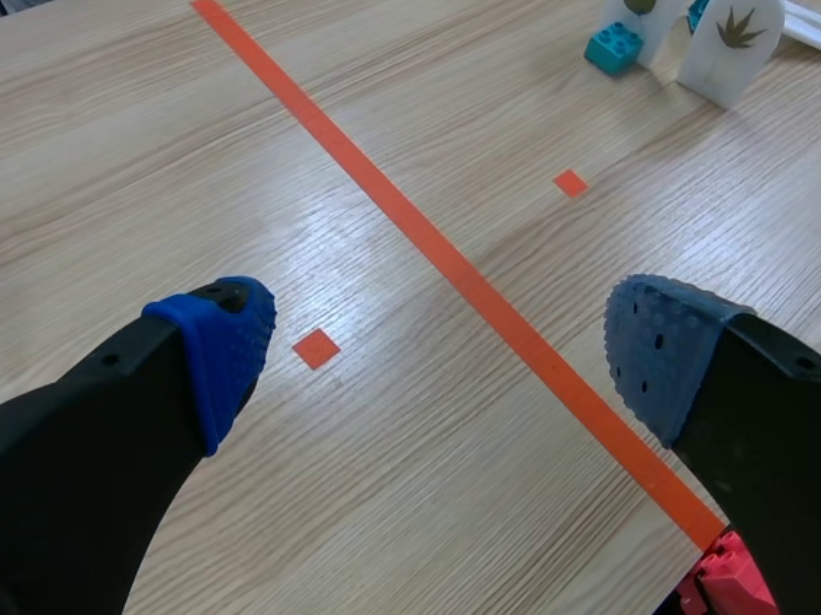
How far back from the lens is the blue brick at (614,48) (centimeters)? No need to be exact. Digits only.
45
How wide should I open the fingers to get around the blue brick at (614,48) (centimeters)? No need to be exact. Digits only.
4
